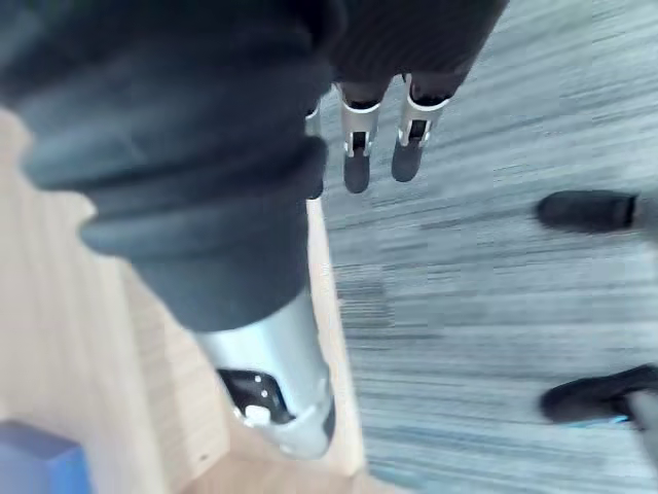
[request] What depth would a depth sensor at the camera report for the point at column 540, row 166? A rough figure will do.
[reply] 19 inches.
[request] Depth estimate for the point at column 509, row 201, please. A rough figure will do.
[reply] 20 inches.
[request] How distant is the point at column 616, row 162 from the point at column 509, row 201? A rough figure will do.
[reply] 6 inches.
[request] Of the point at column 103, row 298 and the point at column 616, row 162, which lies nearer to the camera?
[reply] The point at column 103, row 298.
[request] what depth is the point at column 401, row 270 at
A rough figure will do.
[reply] 24 inches.
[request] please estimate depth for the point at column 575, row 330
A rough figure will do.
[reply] 20 inches.
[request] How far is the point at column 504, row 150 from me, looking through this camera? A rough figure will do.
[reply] 20 inches.
